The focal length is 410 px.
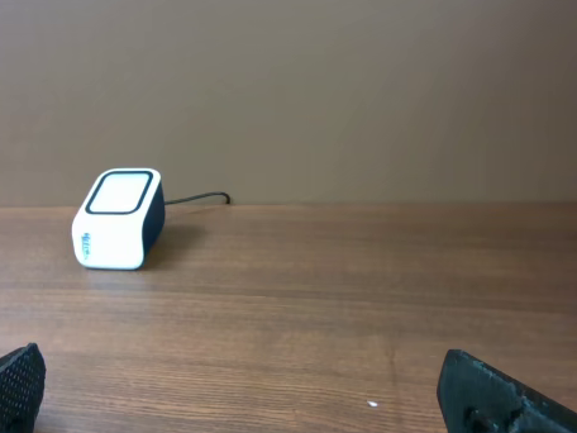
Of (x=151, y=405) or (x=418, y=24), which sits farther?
(x=418, y=24)

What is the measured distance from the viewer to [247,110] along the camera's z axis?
1.898 ft

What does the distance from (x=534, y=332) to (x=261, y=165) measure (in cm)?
38.9

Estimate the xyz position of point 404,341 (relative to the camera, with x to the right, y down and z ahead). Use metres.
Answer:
(0.098, 0.107, 0.366)

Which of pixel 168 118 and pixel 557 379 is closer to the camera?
pixel 557 379

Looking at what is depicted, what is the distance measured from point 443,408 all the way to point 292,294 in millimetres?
333

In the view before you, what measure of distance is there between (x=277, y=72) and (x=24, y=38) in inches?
14.21

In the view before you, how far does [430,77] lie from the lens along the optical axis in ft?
1.824

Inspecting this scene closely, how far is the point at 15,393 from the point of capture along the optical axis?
0.077 m

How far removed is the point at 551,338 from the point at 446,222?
22.3 cm

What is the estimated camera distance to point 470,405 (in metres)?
0.087

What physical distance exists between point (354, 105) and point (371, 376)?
369 millimetres

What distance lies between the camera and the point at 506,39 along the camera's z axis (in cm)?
53.5

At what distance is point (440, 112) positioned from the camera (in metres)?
0.575

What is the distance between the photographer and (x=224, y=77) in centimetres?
55.8

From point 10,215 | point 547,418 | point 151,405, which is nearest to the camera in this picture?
point 547,418

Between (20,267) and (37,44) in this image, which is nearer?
(20,267)

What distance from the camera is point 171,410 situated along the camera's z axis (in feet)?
0.968

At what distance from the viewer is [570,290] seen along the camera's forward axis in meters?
0.434

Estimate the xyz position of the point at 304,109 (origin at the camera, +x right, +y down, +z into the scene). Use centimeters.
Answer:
(2.0, -14.9, 57.6)

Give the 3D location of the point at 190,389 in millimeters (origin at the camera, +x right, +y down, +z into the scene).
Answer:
(-77, 135, 314)

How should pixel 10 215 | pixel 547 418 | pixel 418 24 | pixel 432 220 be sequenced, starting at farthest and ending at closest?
pixel 10 215 → pixel 432 220 → pixel 418 24 → pixel 547 418

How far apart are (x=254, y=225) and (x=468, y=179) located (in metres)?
0.313
